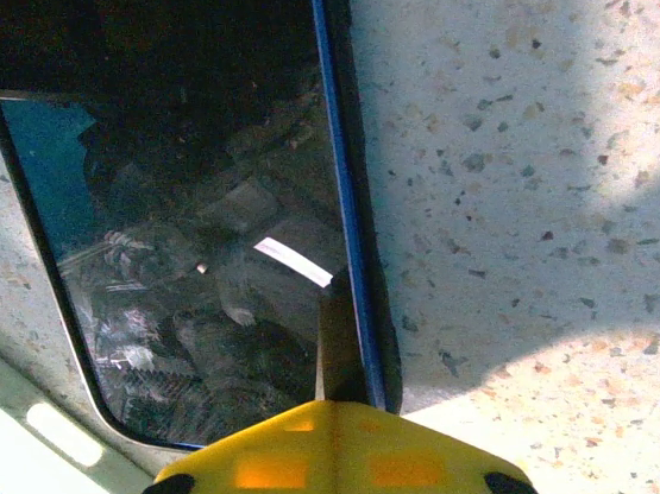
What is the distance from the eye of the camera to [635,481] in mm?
96

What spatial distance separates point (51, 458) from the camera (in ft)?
0.394

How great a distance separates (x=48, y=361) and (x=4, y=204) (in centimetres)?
4.4

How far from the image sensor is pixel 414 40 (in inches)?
3.04

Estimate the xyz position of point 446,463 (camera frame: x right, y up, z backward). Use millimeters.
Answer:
(17, -31, -66)

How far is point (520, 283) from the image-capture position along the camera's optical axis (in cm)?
8.7

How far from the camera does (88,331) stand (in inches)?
4.50

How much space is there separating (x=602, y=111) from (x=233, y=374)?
9.0 cm

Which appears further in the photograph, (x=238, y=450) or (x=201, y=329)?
(x=201, y=329)

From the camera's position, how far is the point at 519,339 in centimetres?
9.1

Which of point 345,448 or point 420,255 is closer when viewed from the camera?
point 345,448

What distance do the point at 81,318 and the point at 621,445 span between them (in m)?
0.124

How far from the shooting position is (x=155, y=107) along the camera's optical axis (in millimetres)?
90

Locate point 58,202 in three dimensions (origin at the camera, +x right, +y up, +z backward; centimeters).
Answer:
(-6.0, 1.0, -10.3)

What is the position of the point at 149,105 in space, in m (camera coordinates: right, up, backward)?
(-0.035, 0.028, -0.090)

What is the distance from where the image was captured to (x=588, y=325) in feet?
0.286

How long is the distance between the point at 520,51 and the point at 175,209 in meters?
0.071

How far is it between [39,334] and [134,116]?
0.068m

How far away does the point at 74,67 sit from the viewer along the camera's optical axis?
0.091 meters

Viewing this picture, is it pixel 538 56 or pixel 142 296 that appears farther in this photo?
pixel 142 296
